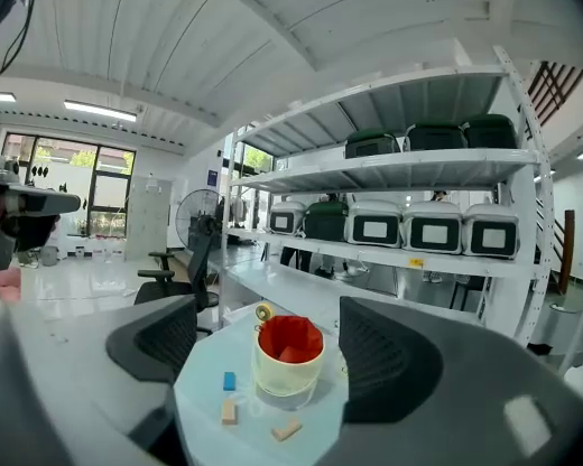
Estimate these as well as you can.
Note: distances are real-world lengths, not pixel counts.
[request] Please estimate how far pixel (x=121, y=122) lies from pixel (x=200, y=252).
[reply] 3.57 meters
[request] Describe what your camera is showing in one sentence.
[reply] Between two dark gripper fingers, a pale bucket with a red interior stands on a light surface with a few small blocks around it, in a bright white room with a shelving rack of cases, a black office chair and a large fan.
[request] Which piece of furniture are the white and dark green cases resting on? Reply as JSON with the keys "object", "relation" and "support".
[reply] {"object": "white and dark green cases", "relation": "on", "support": "white metal shelving rack"}
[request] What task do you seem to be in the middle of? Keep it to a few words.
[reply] Putting small blocks into a bucket
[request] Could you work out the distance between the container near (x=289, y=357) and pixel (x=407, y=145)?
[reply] 0.96 meters
